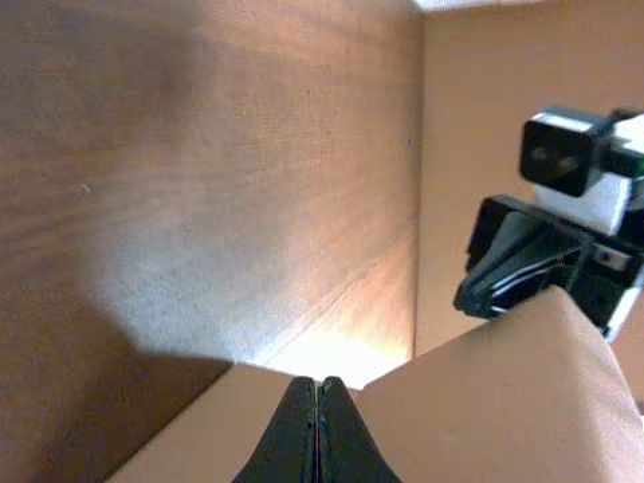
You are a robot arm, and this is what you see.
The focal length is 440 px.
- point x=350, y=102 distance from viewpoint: 18.8 inches
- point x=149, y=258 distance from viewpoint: 9.2 inches
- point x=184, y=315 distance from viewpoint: 10.4 inches
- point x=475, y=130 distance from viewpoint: 32.4 inches
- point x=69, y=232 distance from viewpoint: 7.5 inches
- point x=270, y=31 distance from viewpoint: 12.6 inches
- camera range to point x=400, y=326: 32.1 inches
